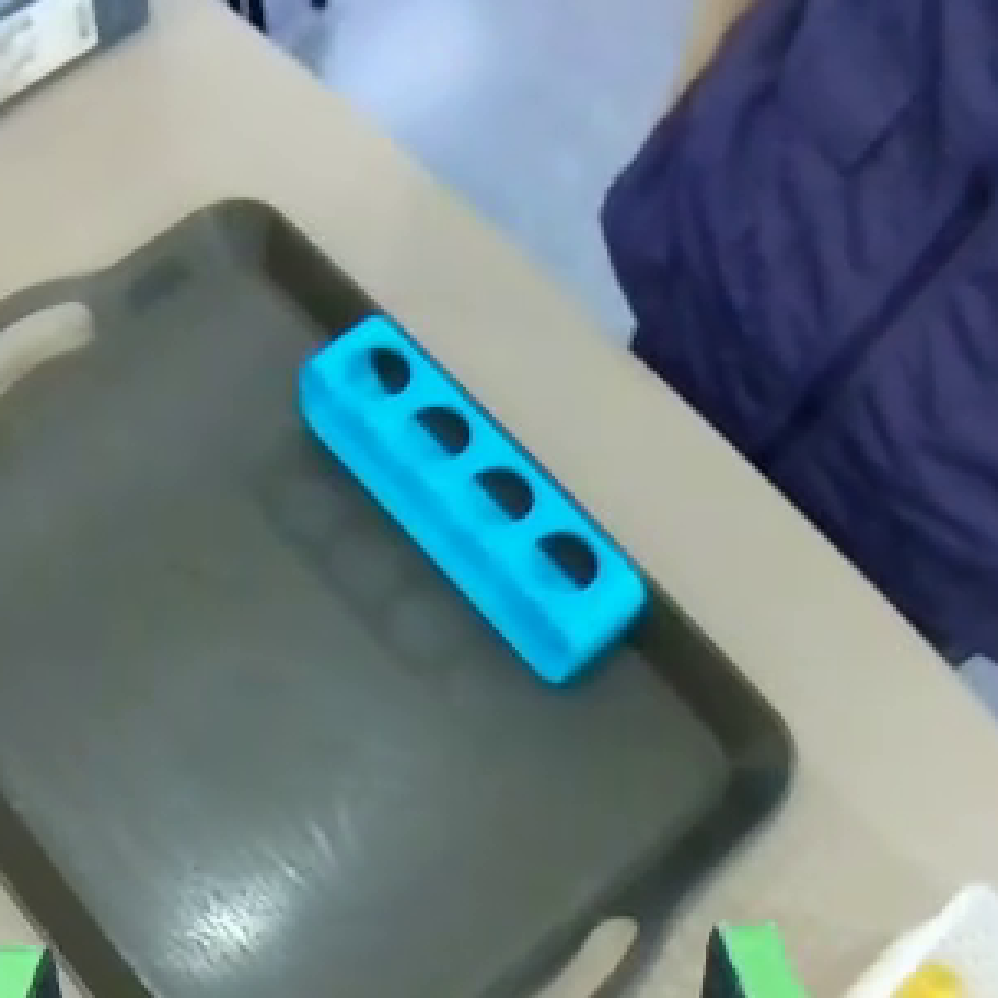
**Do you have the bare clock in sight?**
No

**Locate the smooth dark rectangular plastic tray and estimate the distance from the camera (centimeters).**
136,805, 49.0 centimetres

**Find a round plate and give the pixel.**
Not in view

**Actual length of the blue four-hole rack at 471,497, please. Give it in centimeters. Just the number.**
17.3

